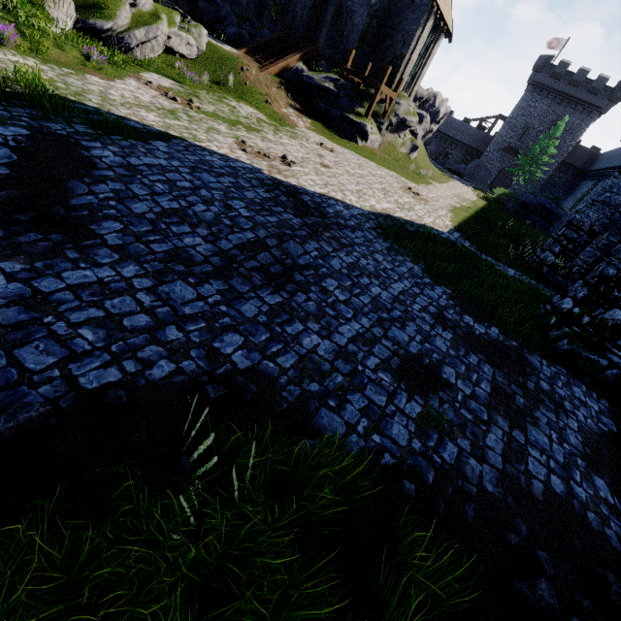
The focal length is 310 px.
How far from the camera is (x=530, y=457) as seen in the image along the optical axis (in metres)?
4.71

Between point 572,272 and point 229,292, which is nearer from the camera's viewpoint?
point 229,292

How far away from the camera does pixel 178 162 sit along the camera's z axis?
23.5ft

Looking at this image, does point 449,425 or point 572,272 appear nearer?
point 449,425

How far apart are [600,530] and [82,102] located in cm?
1299

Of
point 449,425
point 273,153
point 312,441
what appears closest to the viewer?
point 312,441

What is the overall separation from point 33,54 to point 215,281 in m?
10.2

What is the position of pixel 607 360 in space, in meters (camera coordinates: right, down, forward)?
(7.33, 1.23, 7.65)

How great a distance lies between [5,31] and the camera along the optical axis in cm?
807

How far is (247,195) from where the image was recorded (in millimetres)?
7488

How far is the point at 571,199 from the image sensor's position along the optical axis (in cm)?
4322

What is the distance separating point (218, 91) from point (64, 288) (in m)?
18.1

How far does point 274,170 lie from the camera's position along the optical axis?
31.8 ft

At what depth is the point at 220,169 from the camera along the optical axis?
7879mm

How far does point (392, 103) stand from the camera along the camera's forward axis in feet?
77.8

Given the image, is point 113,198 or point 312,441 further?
point 113,198

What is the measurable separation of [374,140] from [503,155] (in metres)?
37.7

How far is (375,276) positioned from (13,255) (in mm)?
6375

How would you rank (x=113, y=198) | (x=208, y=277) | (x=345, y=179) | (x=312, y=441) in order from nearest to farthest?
(x=312, y=441), (x=208, y=277), (x=113, y=198), (x=345, y=179)

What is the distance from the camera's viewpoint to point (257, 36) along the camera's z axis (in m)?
22.7

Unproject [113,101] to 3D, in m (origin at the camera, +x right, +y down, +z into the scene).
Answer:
(-5.52, -5.85, 8.68)

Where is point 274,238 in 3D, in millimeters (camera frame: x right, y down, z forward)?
(-758, -1506, 6469)

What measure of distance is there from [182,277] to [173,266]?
0.29 m
